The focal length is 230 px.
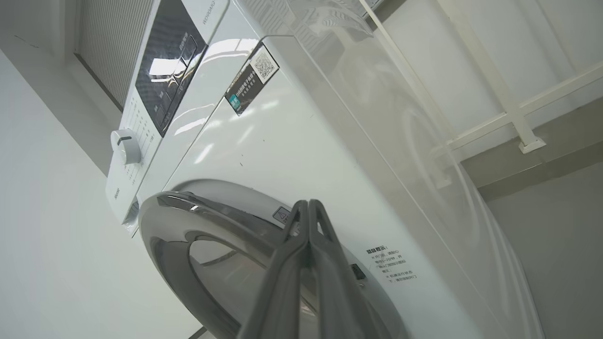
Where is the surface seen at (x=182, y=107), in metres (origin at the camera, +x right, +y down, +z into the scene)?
(-0.128, -0.067, 0.251)

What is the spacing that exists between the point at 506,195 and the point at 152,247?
99.3cm

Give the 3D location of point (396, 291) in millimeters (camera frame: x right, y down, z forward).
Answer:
(91, 116, 215)

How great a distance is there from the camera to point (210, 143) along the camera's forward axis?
248 millimetres

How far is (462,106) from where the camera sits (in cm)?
81.3

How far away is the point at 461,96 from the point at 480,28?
215 millimetres

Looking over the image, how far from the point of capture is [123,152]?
33.5 cm

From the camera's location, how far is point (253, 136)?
21.1 centimetres

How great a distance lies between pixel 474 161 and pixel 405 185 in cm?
91.1

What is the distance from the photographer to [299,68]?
0.574 ft

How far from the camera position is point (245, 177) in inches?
9.54

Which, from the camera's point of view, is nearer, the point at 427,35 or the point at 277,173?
the point at 277,173

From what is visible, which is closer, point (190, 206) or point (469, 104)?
point (190, 206)

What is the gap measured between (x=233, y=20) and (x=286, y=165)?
0.396 feet

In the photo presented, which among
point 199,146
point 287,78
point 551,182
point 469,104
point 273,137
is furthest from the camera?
point 469,104

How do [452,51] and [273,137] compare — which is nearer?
[273,137]

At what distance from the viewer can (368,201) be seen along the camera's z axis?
184mm

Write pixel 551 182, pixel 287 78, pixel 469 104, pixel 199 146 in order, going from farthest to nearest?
1. pixel 469 104
2. pixel 551 182
3. pixel 199 146
4. pixel 287 78

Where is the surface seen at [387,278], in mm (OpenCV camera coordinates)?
(82, 101, 212)

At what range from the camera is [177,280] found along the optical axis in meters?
0.43

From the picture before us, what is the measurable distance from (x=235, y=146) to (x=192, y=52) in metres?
0.09

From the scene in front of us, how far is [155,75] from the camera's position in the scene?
0.852ft
